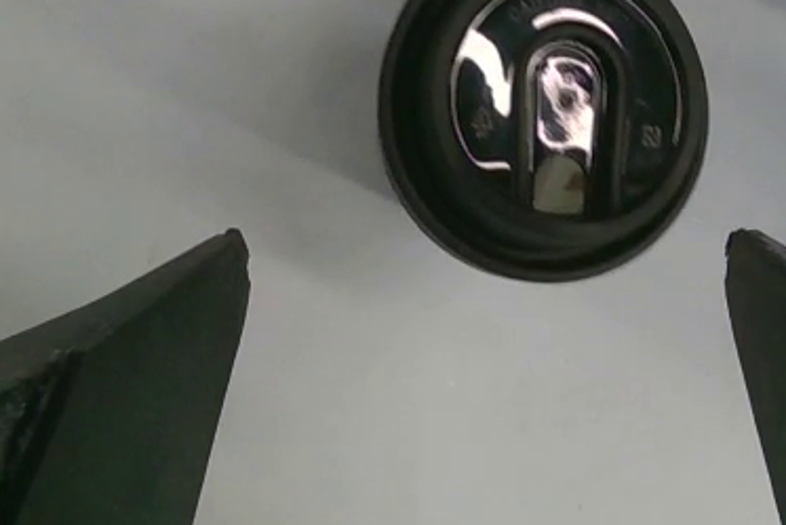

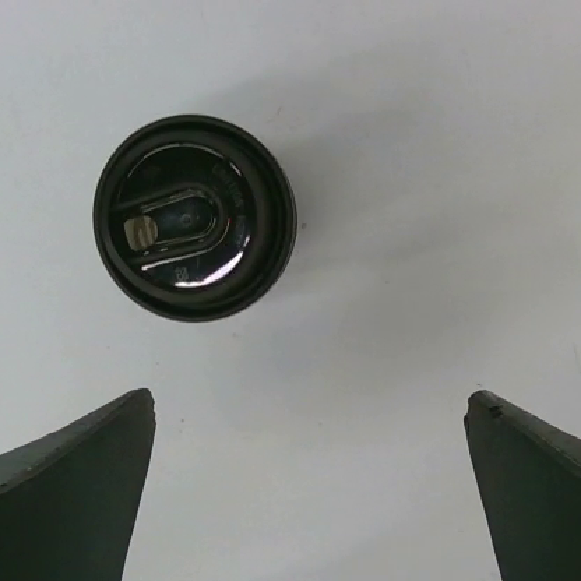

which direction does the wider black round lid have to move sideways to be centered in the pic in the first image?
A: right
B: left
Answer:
B
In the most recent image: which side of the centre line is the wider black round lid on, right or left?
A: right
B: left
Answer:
B
